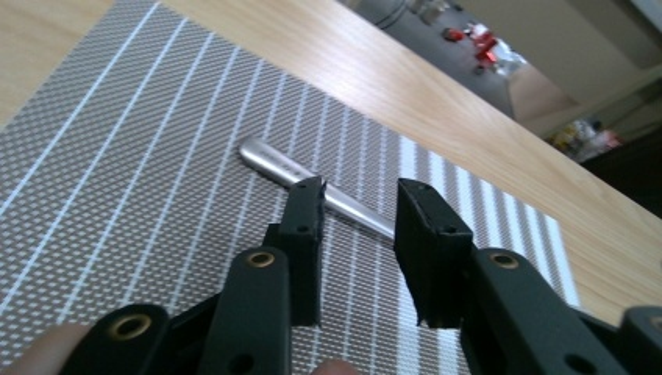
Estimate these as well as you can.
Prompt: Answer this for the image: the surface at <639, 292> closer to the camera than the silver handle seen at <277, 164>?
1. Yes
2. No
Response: 2. No

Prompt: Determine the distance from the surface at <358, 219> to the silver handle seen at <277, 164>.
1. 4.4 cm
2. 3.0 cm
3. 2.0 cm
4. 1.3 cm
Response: 1. 4.4 cm

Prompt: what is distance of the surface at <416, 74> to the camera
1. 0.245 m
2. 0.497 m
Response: 1. 0.245 m

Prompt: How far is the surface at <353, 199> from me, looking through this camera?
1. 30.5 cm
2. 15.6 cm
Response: 2. 15.6 cm

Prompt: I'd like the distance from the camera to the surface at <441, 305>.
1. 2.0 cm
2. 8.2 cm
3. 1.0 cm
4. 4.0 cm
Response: 2. 8.2 cm

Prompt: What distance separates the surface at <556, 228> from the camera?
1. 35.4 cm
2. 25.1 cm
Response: 2. 25.1 cm

